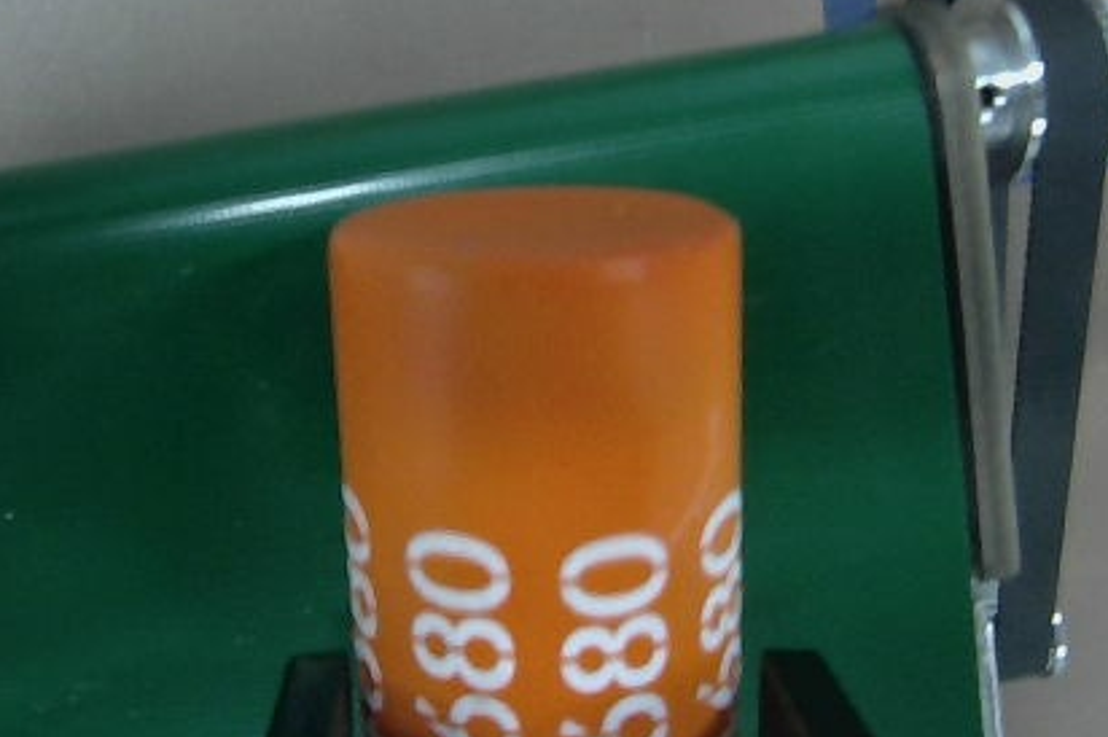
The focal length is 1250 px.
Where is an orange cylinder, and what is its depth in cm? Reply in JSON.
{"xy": [533, 337], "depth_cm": 11.6}
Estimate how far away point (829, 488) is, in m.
0.174
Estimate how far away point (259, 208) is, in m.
0.163
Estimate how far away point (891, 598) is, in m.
0.178
